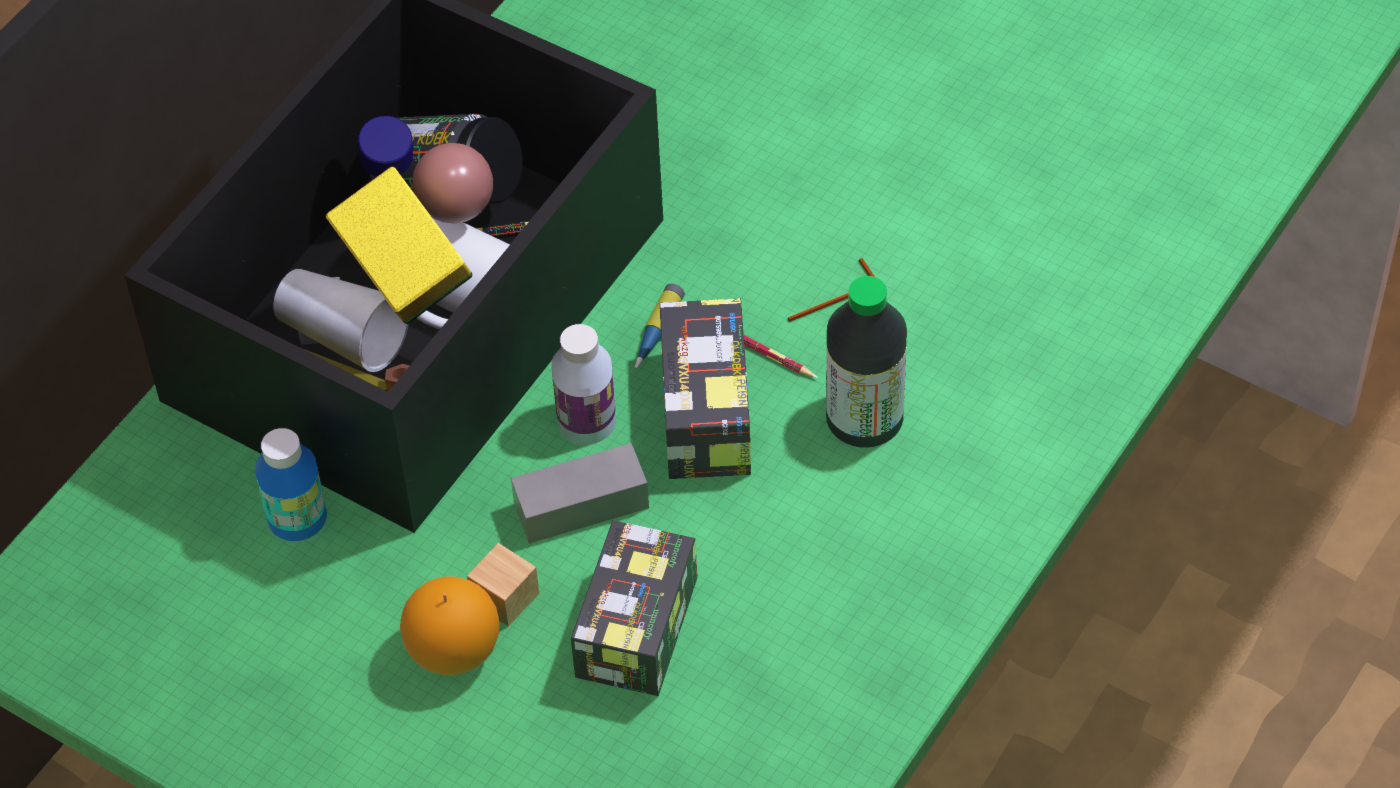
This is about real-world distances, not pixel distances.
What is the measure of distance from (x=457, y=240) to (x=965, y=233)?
44.1 cm

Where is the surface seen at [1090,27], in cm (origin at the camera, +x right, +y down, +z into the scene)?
(35.4, -33.2, 288.4)

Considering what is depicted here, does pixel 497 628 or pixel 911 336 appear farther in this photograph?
pixel 911 336

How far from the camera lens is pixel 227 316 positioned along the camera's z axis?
2.500 meters

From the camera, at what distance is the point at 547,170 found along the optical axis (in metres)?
2.785

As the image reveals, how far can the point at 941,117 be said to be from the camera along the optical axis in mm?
2826

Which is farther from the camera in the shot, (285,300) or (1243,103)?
(1243,103)

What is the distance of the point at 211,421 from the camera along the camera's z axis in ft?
8.650

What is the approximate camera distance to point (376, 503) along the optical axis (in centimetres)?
257.7

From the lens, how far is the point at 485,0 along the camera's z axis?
10.992 feet

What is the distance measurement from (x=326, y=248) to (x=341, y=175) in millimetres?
64

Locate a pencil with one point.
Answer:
(777, 357)

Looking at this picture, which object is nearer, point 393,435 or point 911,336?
point 393,435

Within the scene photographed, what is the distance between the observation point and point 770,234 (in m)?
2.752

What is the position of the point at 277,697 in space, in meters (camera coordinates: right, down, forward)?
(-0.331, 0.238, 2.490)

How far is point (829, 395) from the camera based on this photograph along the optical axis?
2591 millimetres

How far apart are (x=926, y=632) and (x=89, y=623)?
666mm

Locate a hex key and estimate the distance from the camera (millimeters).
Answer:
(830, 301), 2702 millimeters

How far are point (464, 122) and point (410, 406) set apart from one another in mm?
326
